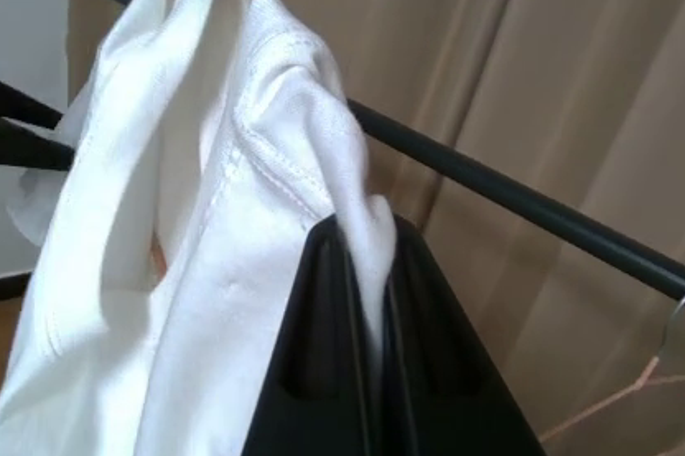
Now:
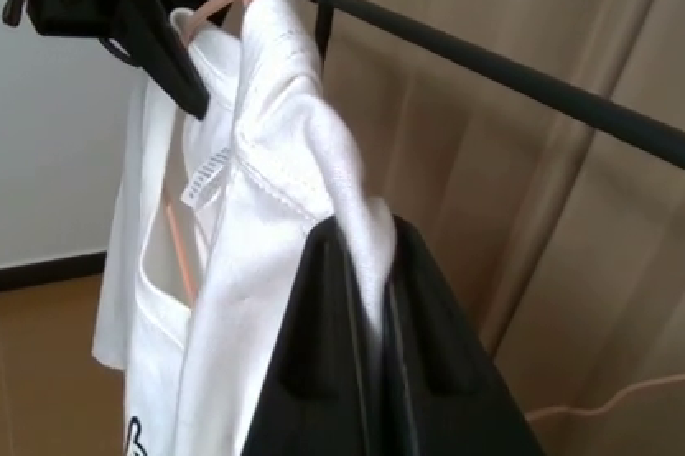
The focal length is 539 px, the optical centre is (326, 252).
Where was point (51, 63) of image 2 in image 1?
out of view
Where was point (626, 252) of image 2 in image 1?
[475, 282]
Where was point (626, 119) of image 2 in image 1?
[475, 168]
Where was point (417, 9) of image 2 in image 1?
hidden
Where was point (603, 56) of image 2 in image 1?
[450, 102]
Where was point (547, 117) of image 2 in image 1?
[402, 155]
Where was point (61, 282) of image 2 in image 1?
out of view
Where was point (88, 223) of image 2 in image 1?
out of view
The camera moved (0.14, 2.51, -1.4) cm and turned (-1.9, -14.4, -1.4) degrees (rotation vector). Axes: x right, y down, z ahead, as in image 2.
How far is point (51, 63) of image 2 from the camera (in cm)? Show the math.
In image 1: out of view, so can't triangulate
Depth ≈ 147.8 cm
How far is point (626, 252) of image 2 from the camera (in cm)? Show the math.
In image 1: (475, 282)
Lens distortion: small
Corrected for the turn = (475, 282) rotated by (1.9, 14.4, 1.4) degrees = (634, 272)
Disparity in y = 272 - 252 = 20 px
Pixels from centre = 272 - 252 = 20 px
Depth = (focal length * move down - pixels from centre * move ahead) / disparity = (539 * 2.51 - 20 * (-1.4)) / 20 = (1352.89 - (-28)) / 20 = 1380.89 / 20 = 69.0 cm
